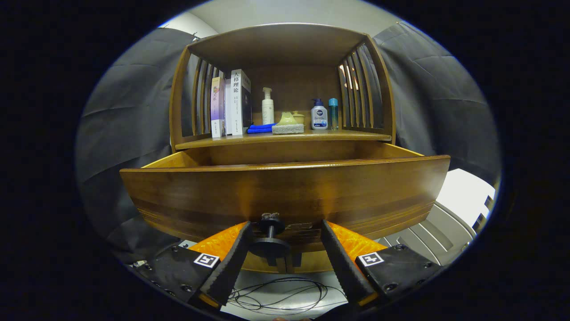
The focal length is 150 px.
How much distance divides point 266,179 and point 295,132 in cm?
21.1

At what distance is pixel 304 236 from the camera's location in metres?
0.145

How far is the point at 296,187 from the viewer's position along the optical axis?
12.3 centimetres

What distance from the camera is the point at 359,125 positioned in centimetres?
45.1

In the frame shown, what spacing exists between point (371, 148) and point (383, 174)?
252 mm

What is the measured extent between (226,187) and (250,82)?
62.6 centimetres

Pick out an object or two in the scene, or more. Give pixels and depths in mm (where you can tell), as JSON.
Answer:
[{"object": "blue cloth", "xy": [260, 130], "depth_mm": 445}, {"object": "dark knob", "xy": [270, 238]}, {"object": "sponge", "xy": [288, 129], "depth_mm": 300}]

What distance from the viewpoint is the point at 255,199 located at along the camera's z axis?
0.418 feet

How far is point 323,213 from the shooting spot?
5.29 inches

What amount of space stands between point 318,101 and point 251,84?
31.4 cm

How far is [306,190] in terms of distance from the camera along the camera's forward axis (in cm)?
12.5

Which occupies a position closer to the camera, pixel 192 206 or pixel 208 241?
pixel 208 241

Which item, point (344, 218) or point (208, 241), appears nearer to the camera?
point (208, 241)

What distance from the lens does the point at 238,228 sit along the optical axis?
0.121 metres

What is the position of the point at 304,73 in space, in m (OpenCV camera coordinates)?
(0.071, -0.477, 0.527)

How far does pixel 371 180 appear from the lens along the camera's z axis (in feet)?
0.404

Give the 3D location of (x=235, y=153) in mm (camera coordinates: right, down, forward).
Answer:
(-151, -44, 395)
